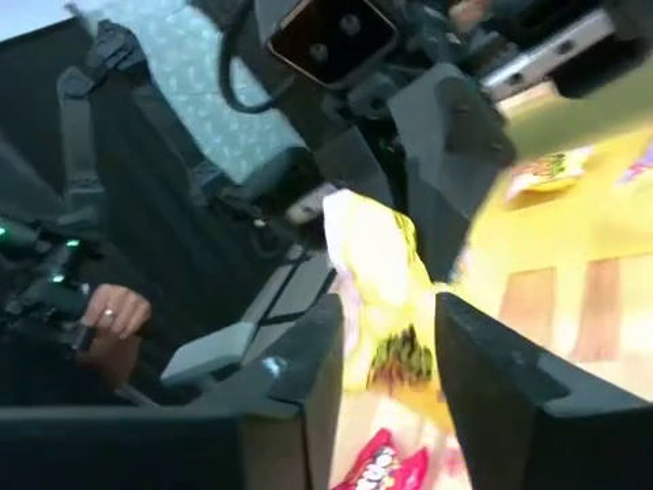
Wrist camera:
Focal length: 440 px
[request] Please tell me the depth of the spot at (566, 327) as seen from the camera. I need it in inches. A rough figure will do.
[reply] Approx. 12 inches.
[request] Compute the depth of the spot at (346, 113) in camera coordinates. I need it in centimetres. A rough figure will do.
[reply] Approx. 21 centimetres.
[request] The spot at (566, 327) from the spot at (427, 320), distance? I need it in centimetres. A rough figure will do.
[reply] Approx. 22 centimetres.
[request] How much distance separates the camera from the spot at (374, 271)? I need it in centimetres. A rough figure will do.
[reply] Approx. 13 centimetres.
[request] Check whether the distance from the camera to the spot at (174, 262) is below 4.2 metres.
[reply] Yes.
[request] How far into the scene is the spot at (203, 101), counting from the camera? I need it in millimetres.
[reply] Approx. 2674 millimetres.
